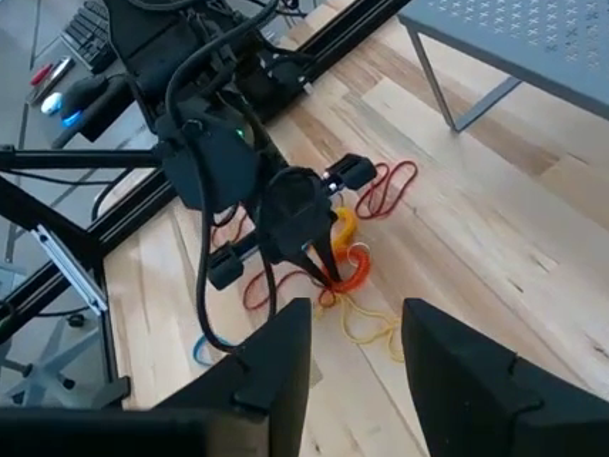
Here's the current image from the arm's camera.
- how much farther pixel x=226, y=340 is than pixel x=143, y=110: 142 mm
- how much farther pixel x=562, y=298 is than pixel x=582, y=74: 87 mm
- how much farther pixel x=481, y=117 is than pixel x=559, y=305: 140 mm
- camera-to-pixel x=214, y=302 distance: 543 mm
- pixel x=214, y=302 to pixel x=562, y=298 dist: 363 mm
